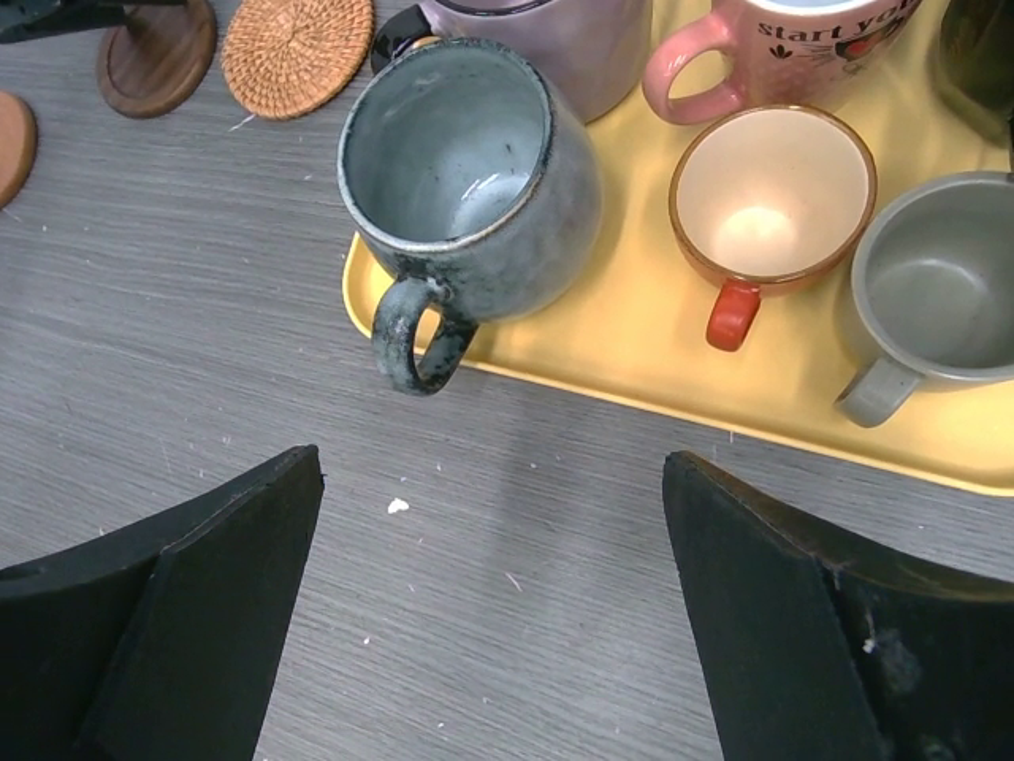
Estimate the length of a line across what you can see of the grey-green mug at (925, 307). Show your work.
Real span ≈ 6.5 cm
Edges: (925, 184), (925, 389)
Span in the image = 389 - 184 = 205 px
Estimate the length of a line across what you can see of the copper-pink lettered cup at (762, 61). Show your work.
Real span ≈ 7.4 cm
Edges: (650, 61), (875, 61)
Span in the image = 875 - 650 = 225 px
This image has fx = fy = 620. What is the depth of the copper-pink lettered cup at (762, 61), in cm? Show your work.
Distance from the camera = focal length × real span / span in the image = 620 × 7.4 / 225 = 20.4 cm
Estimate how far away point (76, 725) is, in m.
0.068
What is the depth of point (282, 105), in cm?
34.2
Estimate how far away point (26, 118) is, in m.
0.409
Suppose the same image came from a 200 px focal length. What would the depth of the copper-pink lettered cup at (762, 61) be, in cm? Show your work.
Distance from the camera = focal length × real span / span in the image = 200 × 7.4 / 225 = 6.6 cm
